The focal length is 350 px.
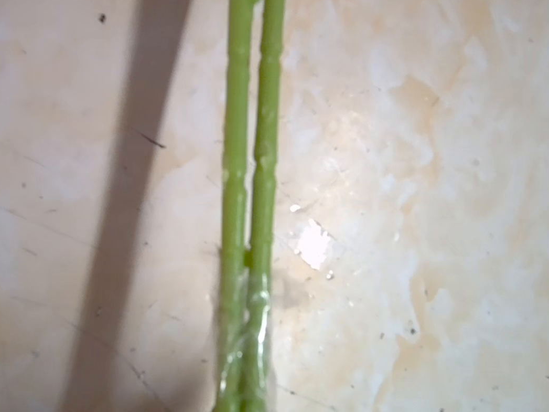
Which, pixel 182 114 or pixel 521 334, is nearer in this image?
pixel 182 114

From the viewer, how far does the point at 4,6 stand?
8.6cm

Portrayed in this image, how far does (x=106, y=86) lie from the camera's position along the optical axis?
9.5 cm

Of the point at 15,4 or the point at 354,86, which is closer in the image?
the point at 15,4

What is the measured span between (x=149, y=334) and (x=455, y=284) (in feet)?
0.369

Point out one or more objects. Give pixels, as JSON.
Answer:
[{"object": "long green stems", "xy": [262, 139]}]

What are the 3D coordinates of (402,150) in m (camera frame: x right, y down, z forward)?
(0.043, -0.017, 0.130)

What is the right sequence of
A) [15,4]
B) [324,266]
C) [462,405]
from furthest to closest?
[462,405] > [324,266] > [15,4]

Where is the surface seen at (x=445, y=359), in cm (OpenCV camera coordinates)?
(6.4, 5.6, 14.1)

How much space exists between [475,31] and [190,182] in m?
0.113

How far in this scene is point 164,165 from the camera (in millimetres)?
101

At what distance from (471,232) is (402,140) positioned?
4.4 cm

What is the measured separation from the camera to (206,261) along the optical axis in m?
0.107

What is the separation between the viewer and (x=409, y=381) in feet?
0.444

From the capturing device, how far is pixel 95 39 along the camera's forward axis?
0.094 meters

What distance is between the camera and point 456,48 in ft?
0.447

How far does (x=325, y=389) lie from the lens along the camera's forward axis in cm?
12.3
